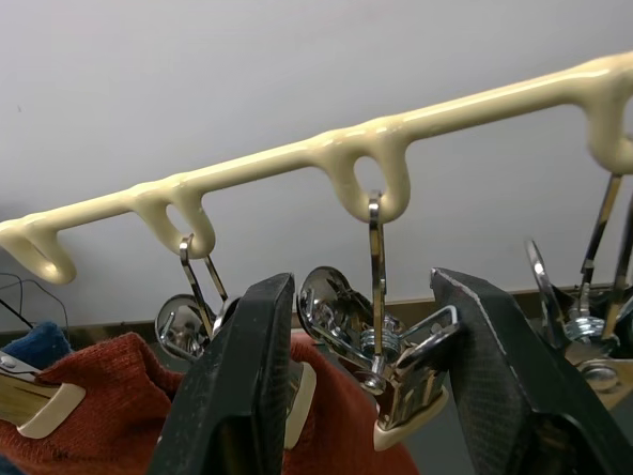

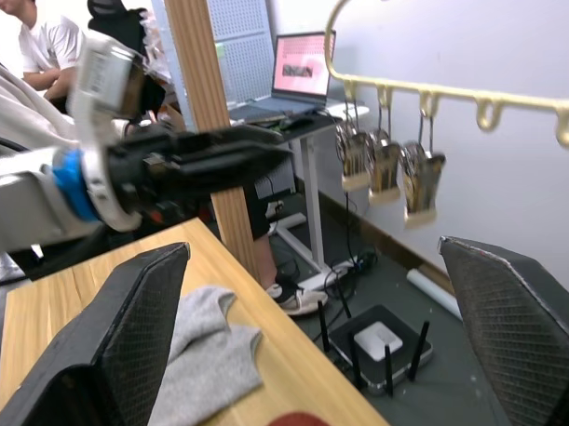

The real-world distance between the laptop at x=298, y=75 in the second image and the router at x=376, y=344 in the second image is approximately 951 mm.
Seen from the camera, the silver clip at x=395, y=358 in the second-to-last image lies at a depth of 93 mm.
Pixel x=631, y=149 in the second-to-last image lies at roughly 86 mm from the camera.
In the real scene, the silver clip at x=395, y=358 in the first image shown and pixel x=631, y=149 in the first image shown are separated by 68 mm, point to point.
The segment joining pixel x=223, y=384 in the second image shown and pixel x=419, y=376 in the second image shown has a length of 861 mm.
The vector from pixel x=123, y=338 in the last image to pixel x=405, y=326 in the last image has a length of 1166 mm.
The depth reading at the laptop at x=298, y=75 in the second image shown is 1322 mm.
